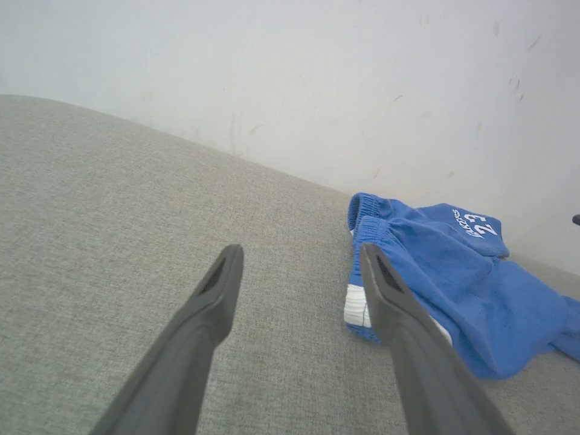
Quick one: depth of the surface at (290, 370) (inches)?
6.6 in from the camera.

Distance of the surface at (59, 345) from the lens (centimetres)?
It's roughly 14.9 cm from the lens.

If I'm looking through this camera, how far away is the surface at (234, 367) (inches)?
6.4 in, roughly.

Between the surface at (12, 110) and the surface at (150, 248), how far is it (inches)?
Just about 10.8 in.

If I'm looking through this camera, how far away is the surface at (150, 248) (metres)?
0.211 m or so.

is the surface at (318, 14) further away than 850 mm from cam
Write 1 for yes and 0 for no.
0

